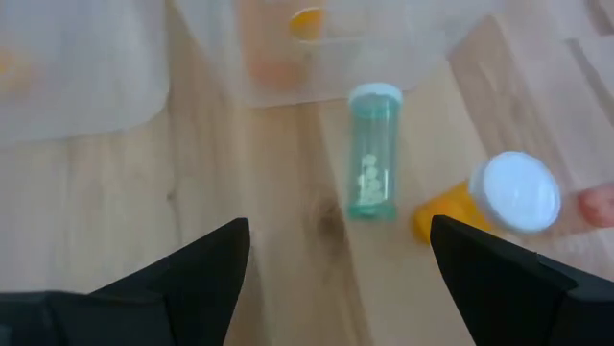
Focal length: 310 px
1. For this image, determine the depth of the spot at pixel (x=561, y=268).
0.065 m
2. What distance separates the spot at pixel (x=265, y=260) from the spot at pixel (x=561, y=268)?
0.107 m
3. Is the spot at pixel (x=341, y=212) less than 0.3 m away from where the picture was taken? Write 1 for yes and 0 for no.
1
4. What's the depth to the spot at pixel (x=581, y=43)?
0.208 m
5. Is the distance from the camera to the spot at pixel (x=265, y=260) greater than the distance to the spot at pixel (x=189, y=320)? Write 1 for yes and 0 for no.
1
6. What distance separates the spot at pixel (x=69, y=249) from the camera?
0.134 m
